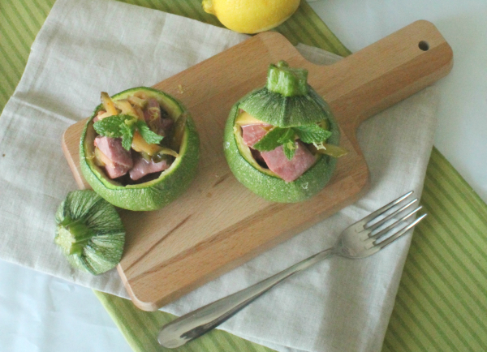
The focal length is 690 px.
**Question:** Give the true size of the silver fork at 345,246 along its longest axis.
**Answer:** 20.6 cm

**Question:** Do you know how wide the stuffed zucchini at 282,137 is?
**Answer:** 7.3 cm

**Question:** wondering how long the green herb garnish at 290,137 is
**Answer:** 4.8 cm

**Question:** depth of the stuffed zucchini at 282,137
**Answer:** 43.0 cm

